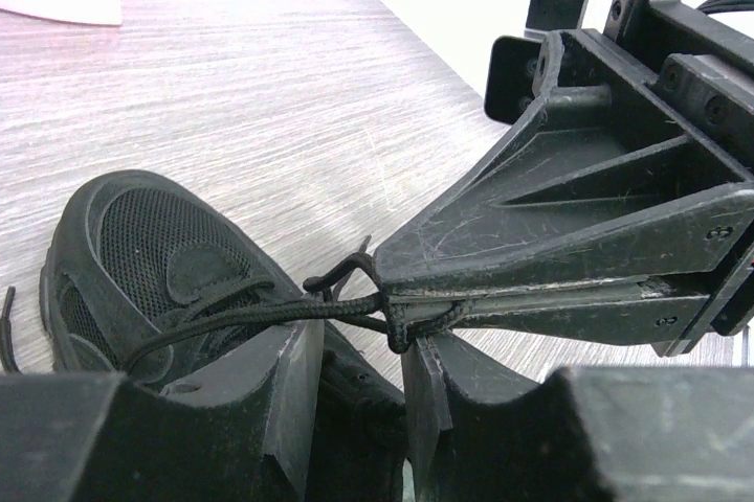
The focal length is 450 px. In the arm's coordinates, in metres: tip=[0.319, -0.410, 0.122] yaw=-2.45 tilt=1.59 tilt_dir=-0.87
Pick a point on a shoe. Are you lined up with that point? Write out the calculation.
Shoe: pixel (156, 269)
Spot straight below the gripper: (357, 307)
Gap right in the image ≈ -0.065 m
Gap up in the image ≈ 0.022 m
Image right, in the arm's axes = (cos(yaw), sin(yaw)) = (cos(-2.45), sin(-2.45)) = (-0.770, -0.638)
Image up, in the arm's axes = (-sin(yaw), cos(yaw)) = (0.638, -0.770)
Move = gap right × image right + gap up × image up = -0.065 × (-0.770, -0.638) + 0.022 × (0.638, -0.770) = (0.064, 0.025) m
New position = tip + move = (0.319, -0.410) + (0.064, 0.025) = (0.383, -0.385) m
Distance to move = √(0.064² + 0.025²) = 0.069 m
Lined up (within 0.02 m)? 0.069 ≥ 0.02, so no
